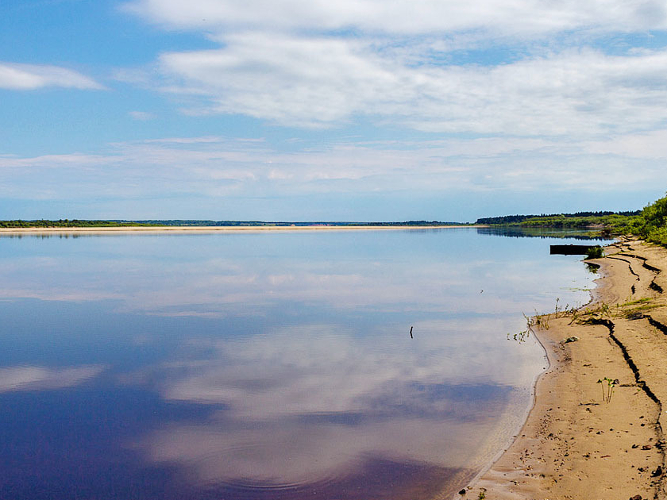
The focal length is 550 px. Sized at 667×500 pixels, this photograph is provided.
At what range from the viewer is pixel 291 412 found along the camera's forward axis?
480 inches

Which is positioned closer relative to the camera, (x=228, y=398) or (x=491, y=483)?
(x=491, y=483)

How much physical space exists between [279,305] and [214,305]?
3.15m

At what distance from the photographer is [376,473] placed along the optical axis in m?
9.33

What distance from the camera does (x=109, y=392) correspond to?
1358cm

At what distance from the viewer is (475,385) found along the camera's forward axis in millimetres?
14169

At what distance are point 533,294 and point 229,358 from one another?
64.3 ft

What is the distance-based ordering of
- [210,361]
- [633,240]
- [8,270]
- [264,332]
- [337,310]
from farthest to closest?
[633,240], [8,270], [337,310], [264,332], [210,361]

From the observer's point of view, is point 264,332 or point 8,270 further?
point 8,270

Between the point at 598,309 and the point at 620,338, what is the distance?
19.5 ft

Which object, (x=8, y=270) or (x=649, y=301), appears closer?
(x=649, y=301)

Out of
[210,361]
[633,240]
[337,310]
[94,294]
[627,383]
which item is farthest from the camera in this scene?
[633,240]

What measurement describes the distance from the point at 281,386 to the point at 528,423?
593 cm

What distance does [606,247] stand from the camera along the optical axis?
68045mm

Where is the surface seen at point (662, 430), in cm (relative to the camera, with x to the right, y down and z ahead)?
(547, 300, 941)

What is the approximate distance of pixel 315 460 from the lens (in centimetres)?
983

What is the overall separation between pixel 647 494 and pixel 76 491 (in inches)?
325

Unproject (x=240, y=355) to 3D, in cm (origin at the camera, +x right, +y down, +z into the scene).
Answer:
(-287, 328, 1725)

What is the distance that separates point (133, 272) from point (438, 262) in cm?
2763

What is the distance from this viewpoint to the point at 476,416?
11.9m

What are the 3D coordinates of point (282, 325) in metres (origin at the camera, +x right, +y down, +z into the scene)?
(-2.03, 2.99, 21.97)

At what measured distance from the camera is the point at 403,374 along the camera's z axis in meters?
15.2

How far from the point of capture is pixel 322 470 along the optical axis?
947 centimetres
